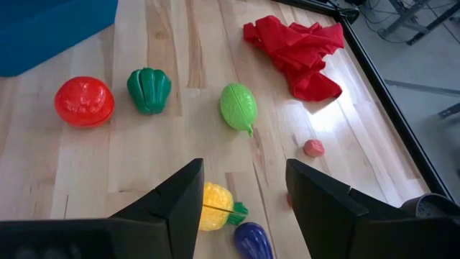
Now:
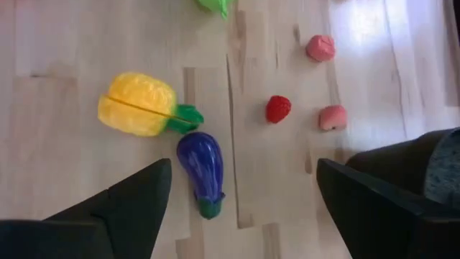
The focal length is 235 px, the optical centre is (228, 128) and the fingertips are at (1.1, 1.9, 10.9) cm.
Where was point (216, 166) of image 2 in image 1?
[268, 247]
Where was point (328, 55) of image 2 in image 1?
[320, 152]
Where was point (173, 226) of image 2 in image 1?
out of view
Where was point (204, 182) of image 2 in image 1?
out of view
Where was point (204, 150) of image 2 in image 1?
[256, 235]
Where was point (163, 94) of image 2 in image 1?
[225, 196]
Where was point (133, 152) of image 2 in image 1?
[196, 245]
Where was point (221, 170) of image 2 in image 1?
[271, 250]
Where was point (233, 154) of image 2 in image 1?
[271, 237]
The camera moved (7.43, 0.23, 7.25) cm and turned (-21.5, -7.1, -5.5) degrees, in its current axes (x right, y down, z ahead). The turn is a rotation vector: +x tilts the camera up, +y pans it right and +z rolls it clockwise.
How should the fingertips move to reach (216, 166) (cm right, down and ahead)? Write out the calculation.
In image 1: (268, 247)
Lens distortion: small
Without the rotation = (268, 247) rotated by (21.5, 7.1, 5.5) degrees = (286, 156)
Shift in x = 286 - 216 = 70 px
Pixels from centre = 286 - 228 = 58 px
Depth = (focal length * move right - pixels from centre * move ahead) / shift = (235 * 7.43 - 58 * 7.25) / 70 = (1746.05 - 420.5) / 70 = 1325.55 / 70 = 18.9 cm
Right of the camera = (x - centre x) * depth / focal length = (216 - 228) * 18.9 / 235 = -1.0 cm
Down from the camera = (y - centre y) * depth / focal length = (166 - 128) * 18.9 / 235 = 3.1 cm
Offset = (right, down, depth) - fingertips = (-1.0, 3.1, 18.9) - (1.1, 1.9, 10.9) = (-2.1, 1.2, 8.0) cm
Would closing now pinch that exact spot? no
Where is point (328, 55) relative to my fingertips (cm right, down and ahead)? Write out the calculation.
In image 1: (320, 152)
Lens distortion: small
Without the rotation = (320, 152) rotated by (21.5, 7.1, 5.5) degrees = (360, 72)
Shift in x = 360 - 328 = 32 px
Pixels from centre = 360 - 228 = 132 px
Depth = (focal length * move right - pixels from centre * move ahead) / shift = (235 * 7.43 - 132 * 7.25) / 32 = (1746.05 - 957) / 32 = 789.05 / 32 = 24.7 cm
Right of the camera = (x - centre x) * depth / focal length = (328 - 228) * 24.7 / 235 = 10.5 cm
Down from the camera = (y - centre y) * depth / focal length = (55 - 128) * 24.7 / 235 = -7.7 cm
Offset = (right, down, depth) - fingertips = (10.5, -7.7, 24.7) - (1.1, 1.9, 10.9) = (9.4, -9.6, 13.8) cm
Would closing now pinch that exact spot? no
